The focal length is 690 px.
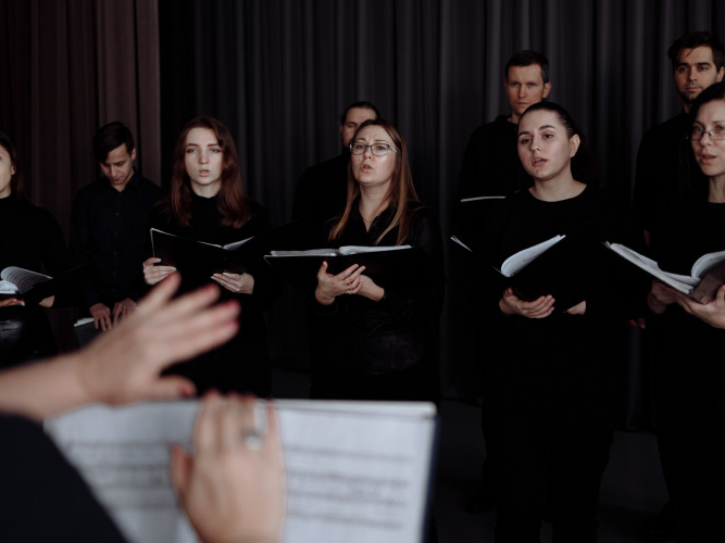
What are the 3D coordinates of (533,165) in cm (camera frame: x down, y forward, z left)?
(-33, 216, -52)

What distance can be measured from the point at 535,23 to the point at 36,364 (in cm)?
383

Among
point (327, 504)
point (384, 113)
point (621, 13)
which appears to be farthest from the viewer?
point (384, 113)

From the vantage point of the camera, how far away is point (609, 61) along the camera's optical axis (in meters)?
3.76

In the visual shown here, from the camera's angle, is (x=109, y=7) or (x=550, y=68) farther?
(x=109, y=7)

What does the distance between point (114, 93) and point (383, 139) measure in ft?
10.2

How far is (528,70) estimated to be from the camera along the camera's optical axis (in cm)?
316

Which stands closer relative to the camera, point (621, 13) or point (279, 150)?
point (621, 13)

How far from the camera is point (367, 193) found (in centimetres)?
249

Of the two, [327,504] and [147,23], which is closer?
[327,504]

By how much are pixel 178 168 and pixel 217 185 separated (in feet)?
0.55

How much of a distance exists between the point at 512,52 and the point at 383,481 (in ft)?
12.3

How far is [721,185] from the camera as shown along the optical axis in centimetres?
209

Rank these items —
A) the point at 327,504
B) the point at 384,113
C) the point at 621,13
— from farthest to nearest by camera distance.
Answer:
the point at 384,113 > the point at 621,13 > the point at 327,504

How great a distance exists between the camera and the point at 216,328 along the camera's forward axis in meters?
0.74

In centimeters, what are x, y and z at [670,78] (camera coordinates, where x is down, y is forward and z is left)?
(-96, 354, -153)

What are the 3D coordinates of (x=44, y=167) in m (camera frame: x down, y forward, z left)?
(-0.79, 5.09, 2.42)

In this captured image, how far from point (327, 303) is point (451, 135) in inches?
93.8

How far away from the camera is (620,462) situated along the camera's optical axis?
3.34m

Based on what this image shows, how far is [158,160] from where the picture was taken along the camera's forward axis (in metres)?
4.88

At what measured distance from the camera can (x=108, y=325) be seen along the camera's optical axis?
3182 mm

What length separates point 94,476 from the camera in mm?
834

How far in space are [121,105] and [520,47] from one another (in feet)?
9.01
